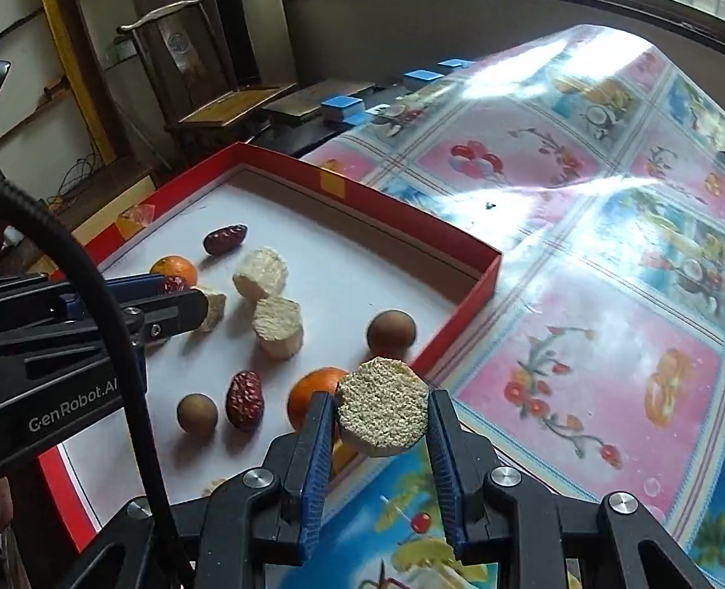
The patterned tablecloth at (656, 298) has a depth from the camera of 8.0 inches.
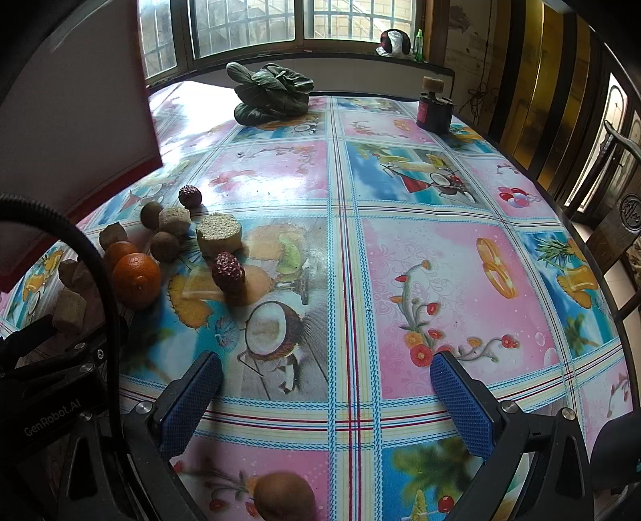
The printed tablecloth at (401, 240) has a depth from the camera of 6.3 inches.
